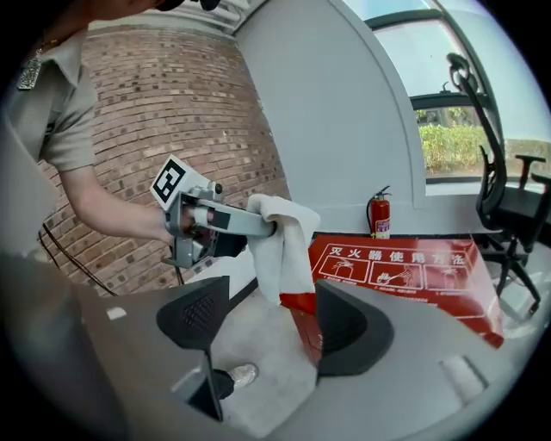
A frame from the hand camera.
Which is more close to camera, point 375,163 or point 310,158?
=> Point 375,163 is in front.
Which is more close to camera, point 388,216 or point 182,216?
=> Point 182,216 is in front.
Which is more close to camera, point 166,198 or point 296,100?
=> Point 166,198 is in front.
